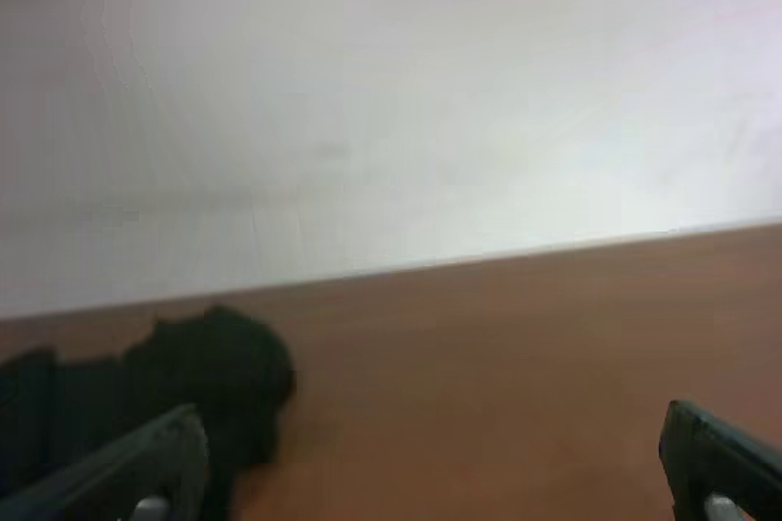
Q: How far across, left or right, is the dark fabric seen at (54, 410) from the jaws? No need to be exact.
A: Left: 0.24 m
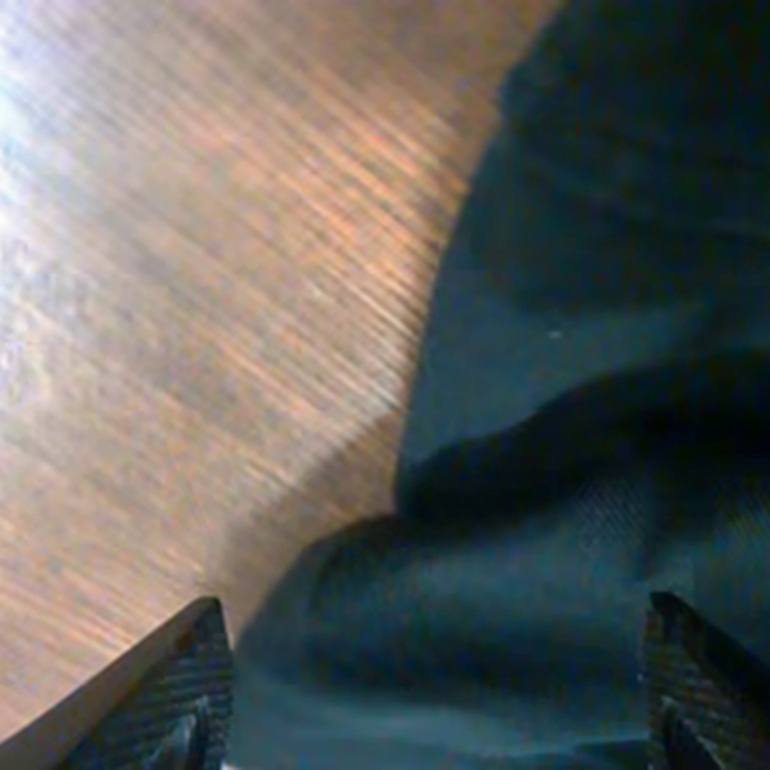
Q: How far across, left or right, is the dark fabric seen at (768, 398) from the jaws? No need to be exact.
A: Right: 0.05 m
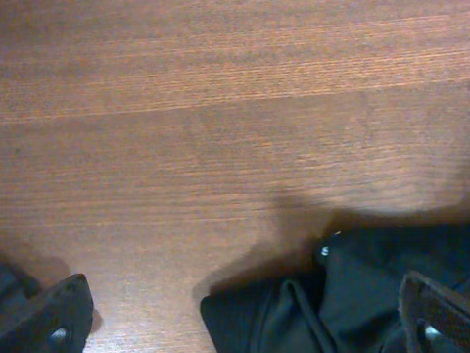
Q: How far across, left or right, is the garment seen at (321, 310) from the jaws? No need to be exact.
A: Right: 0.06 m
